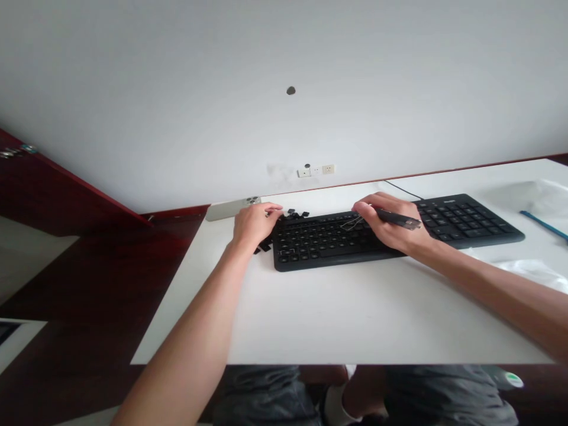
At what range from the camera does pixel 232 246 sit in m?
0.313

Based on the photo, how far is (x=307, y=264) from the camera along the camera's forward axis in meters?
0.335

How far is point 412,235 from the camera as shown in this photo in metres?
0.260

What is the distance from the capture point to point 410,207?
0.894ft

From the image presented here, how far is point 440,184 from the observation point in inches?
17.19

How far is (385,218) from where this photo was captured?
262 millimetres

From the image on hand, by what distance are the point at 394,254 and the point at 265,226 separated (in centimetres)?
24.2

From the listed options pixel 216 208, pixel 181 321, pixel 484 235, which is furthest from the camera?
pixel 216 208

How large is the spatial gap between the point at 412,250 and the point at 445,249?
0.041 meters

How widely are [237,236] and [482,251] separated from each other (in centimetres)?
40.4

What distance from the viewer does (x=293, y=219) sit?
441 mm

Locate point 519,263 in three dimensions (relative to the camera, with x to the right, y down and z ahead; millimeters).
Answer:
(355, 101, 268)

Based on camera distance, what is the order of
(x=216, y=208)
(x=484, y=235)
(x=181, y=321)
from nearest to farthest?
(x=181, y=321) → (x=484, y=235) → (x=216, y=208)

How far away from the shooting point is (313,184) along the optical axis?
147.7 centimetres

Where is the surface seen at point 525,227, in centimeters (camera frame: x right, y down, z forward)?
(41.8, 3.3, 30.6)

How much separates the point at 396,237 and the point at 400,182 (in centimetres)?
29.8

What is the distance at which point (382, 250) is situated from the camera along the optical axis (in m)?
0.329

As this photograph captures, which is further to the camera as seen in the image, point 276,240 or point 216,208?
point 216,208

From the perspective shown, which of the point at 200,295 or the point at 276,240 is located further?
the point at 276,240

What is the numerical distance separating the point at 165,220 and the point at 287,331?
204.2cm

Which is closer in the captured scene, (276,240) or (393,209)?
(393,209)

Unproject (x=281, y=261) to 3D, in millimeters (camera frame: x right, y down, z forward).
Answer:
(-5, 123, 352)

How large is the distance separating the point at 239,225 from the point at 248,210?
40 millimetres
